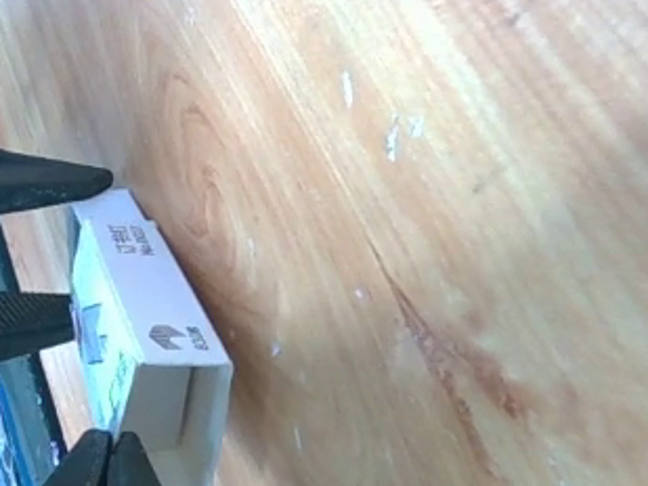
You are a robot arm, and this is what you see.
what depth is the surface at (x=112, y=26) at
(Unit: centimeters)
The surface at (x=112, y=26) sits about 18.8 cm away.

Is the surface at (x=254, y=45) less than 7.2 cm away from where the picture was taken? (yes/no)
No

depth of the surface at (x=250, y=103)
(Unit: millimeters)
137 mm.

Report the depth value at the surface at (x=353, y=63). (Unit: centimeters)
It's 11.3 cm away.

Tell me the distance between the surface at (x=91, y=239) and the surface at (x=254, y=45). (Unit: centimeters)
Close to 5.8 cm.

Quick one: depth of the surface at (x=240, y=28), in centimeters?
Depth: 13.8 cm.

